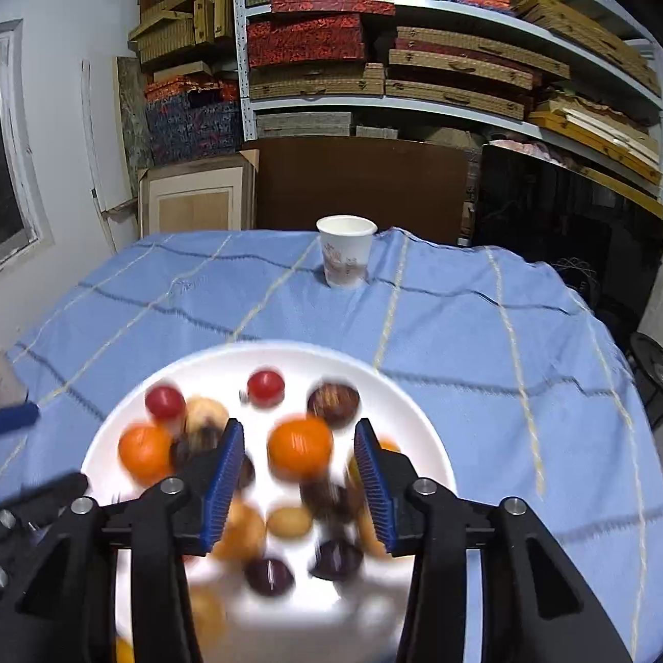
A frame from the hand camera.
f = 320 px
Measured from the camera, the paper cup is 13.8 inches away.
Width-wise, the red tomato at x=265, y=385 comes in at 1.2 inches.
